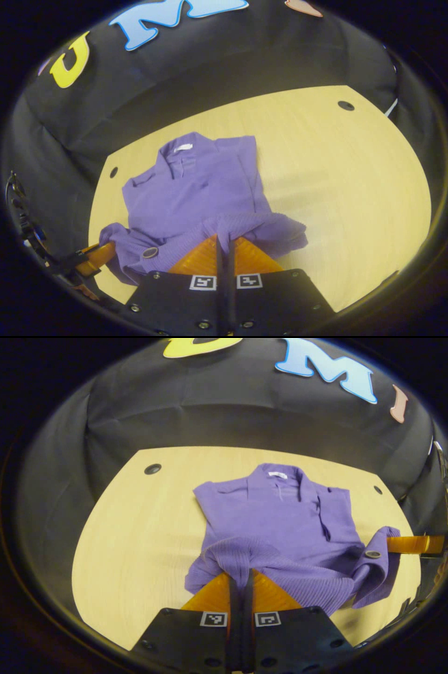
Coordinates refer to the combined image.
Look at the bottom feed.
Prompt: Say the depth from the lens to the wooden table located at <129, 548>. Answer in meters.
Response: 0.280 m.

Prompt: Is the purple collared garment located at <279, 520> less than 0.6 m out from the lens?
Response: Yep.

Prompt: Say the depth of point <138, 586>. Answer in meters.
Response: 0.222 m.

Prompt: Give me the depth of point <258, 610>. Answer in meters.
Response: 0.071 m.

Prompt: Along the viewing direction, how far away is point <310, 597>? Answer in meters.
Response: 0.107 m.

